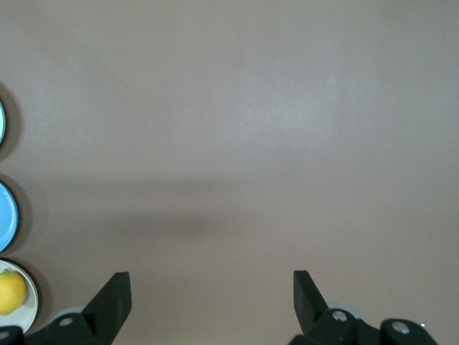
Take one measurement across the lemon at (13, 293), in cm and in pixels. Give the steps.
Physical size: about 7.9 cm
Endpoints: (13, 272), (13, 310)
Size in the image = 310 - 272 = 38 px
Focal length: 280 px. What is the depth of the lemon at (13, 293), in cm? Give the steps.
Depth = focal length * physical size / size in the image = 280 * 7.9 / 38 = 58.2 cm
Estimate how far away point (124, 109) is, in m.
0.579
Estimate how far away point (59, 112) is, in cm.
58.3
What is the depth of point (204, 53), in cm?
56.3
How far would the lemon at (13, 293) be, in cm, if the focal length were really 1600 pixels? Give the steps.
Depth = focal length * physical size / size in the image = 1600 * 7.9 / 38 = 332.6 cm
